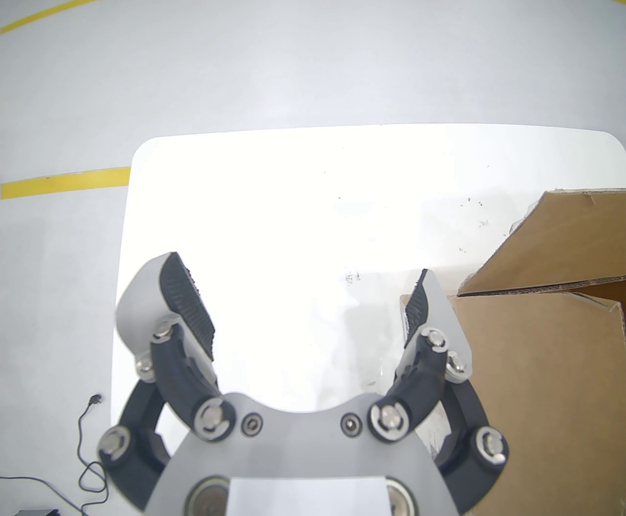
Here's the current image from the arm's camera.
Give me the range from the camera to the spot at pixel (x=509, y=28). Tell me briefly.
Around 56.4 cm.
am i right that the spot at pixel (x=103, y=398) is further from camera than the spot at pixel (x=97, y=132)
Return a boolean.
False
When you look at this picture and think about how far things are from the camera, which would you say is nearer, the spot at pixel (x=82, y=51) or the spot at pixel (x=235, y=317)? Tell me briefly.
Looks like the spot at pixel (x=235, y=317).
